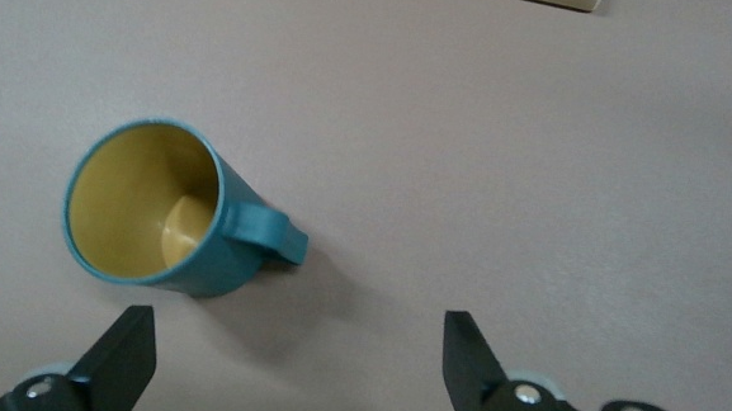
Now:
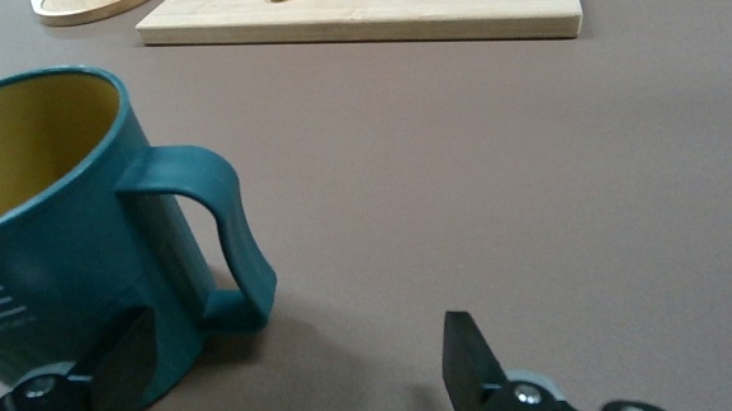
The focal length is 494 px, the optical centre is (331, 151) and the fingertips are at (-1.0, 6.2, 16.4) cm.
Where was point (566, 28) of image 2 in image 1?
[584, 4]
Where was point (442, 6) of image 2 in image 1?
out of view
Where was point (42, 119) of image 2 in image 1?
[163, 155]
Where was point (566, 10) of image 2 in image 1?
out of view
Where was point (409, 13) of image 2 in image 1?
out of view
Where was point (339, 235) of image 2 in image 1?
[358, 188]
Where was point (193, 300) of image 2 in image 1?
[258, 244]
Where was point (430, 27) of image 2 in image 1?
out of view
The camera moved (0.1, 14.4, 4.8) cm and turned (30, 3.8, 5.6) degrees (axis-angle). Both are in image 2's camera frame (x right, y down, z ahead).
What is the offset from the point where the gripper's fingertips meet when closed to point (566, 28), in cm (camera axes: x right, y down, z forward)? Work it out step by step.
Same point in image 1: (584, 4)
Lens distortion: small
Without the rotation = (584, 4) rotated by (-30, -3.8, -5.6) degrees = (536, 248)
Parallax in y = 248 - 28 = 220 px
Pixels from centre = 248 - 151 = 97 px
Depth = (focal length * move down - pixels from centre * move ahead) / parallax = (494 * 14.4 - 97 * 4.8) / 220 = (7113.6 - 465.6) / 220 = 6648 / 220 = 30.2 cm
Right of the camera: about 14.5 cm
Down from the camera: about -7.6 cm
Offset = (right, down, depth) - fingertips = (14.5, -7.6, 30.2) - (-1.0, 6.2, 16.4) = (15.5, -13.8, 13.8) cm
Between the fingers? no
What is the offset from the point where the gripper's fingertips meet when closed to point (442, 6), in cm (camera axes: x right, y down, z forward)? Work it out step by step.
Same point in image 1: out of view, so can't triangulate
Depth: about 33.4 cm
Right of the camera = (x - centre x) * depth / focal length = (442 - 331) * 33.4 / 494 = 7.5 cm
Down from the camera = (y - centre y) * depth / focal length = (6 - 151) * 33.4 / 494 = -9.8 cm
Offset = (right, down, depth) - fingertips = (7.5, -9.8, 33.4) - (-1.0, 6.2, 16.4) = (8.5, -16.0, 17.0) cm
Between the fingers? no
